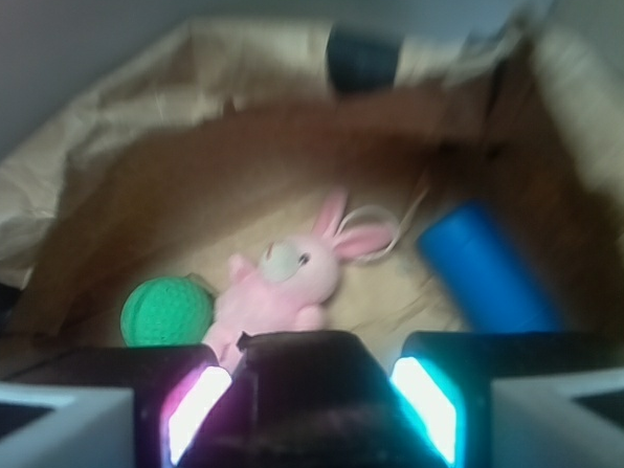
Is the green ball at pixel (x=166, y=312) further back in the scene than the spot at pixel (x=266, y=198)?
no
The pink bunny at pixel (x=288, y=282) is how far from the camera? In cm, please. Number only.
15.8
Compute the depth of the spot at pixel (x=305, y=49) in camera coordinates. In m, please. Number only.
0.119
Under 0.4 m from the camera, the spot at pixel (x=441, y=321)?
yes
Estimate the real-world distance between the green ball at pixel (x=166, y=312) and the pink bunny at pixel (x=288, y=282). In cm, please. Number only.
5.7
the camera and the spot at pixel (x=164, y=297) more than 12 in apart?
no
